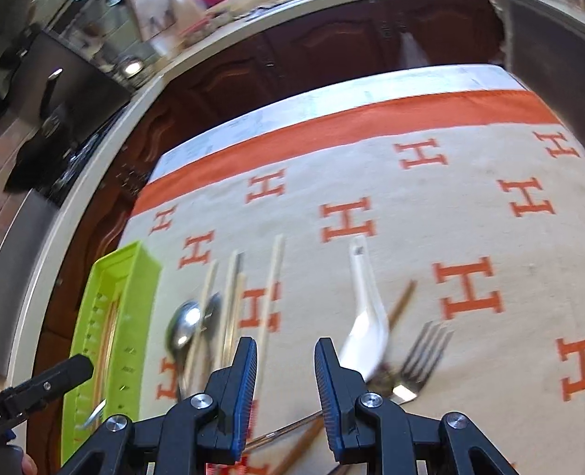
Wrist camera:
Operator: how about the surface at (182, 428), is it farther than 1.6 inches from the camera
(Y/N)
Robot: Y
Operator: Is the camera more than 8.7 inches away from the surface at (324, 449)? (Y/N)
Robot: N
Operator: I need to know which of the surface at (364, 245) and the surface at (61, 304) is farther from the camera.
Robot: Of the surface at (364, 245) and the surface at (61, 304), the one with the larger depth is the surface at (61, 304).
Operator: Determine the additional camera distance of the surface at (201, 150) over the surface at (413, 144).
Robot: The extra depth of the surface at (201, 150) over the surface at (413, 144) is 7.7 inches.
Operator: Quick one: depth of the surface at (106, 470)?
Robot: From the look of it, the surface at (106, 470) is 1.5 inches from the camera.
